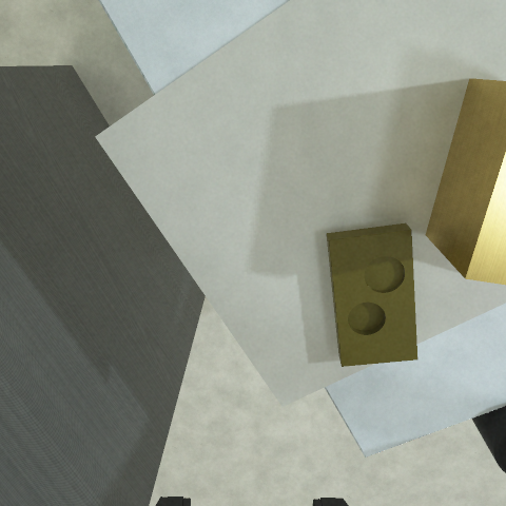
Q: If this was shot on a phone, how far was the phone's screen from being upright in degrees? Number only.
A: 70
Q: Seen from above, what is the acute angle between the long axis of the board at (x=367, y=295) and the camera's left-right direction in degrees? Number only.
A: 82
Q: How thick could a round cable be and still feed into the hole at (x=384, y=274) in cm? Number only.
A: 3
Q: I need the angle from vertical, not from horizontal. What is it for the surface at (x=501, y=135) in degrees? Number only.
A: 0
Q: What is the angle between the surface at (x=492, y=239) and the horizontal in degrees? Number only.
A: 0
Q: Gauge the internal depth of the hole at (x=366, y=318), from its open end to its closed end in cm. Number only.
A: 1
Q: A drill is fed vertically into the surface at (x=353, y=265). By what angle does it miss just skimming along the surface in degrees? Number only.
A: 90
